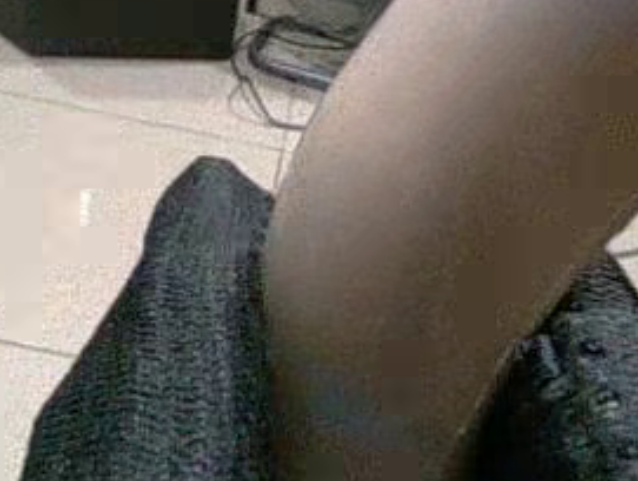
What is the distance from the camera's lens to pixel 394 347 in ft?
0.217

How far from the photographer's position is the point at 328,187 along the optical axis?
6.6cm

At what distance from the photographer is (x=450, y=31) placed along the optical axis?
6.1cm

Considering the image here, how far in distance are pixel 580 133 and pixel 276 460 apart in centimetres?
3.4

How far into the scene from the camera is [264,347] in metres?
0.069

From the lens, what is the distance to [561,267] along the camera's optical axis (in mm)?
64

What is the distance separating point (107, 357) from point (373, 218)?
0.020m

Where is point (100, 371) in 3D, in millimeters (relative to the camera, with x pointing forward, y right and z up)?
(62, -14, -9)

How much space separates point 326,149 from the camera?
6.7 cm

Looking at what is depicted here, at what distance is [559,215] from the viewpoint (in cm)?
6.2

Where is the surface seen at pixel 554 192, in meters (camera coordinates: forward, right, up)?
(0.061, 0.015, 0.003)

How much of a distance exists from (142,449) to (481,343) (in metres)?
0.024

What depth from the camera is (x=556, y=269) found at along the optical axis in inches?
2.52

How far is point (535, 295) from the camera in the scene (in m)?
0.064

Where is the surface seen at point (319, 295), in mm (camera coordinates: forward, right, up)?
(67, 0, -4)
